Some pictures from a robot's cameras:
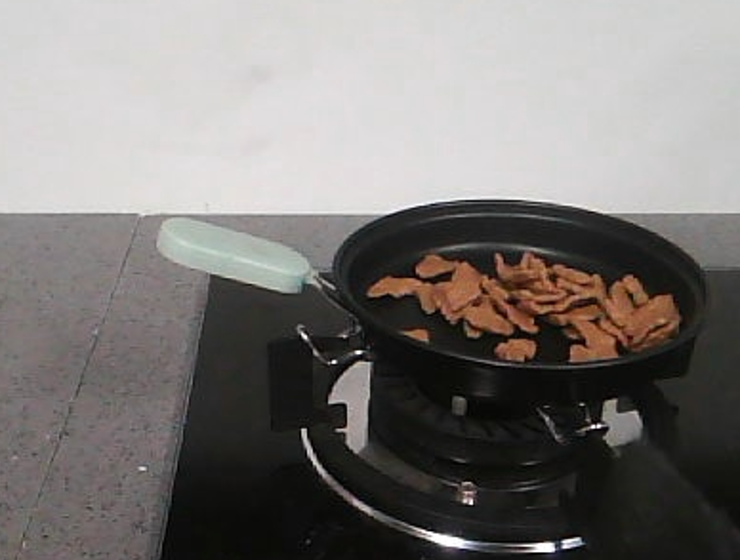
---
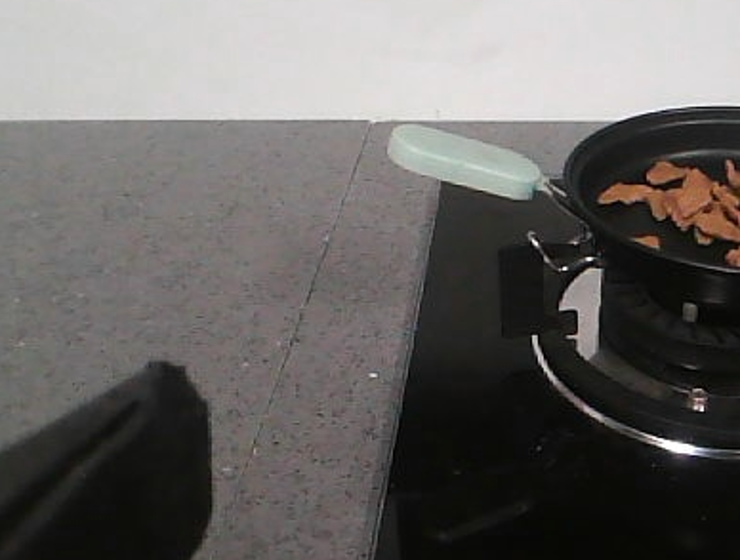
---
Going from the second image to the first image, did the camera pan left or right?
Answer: Right.
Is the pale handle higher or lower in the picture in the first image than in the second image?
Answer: Lower.
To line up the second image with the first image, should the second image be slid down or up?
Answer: Down.
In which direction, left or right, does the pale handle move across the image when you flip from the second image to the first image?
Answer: Left.
